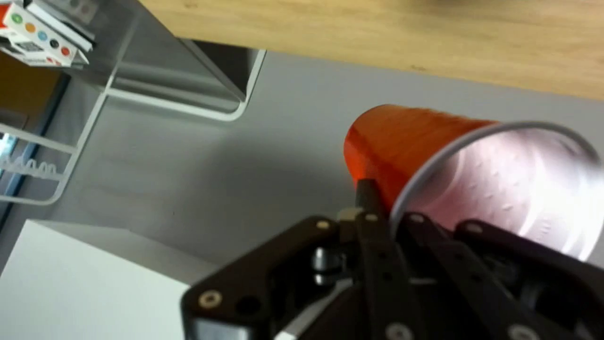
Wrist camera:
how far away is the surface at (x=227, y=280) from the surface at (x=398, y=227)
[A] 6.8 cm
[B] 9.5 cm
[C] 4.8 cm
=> [A] 6.8 cm
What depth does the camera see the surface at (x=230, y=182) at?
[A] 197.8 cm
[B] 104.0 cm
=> [B] 104.0 cm
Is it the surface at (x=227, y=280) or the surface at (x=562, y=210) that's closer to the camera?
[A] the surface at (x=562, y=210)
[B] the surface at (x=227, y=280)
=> [B] the surface at (x=227, y=280)
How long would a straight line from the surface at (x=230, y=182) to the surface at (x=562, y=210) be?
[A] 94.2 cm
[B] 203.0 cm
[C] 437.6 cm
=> [A] 94.2 cm
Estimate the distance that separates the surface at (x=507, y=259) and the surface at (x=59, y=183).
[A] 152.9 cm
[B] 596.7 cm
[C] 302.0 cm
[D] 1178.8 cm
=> [A] 152.9 cm
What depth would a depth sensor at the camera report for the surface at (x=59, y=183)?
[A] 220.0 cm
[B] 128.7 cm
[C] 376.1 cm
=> [B] 128.7 cm
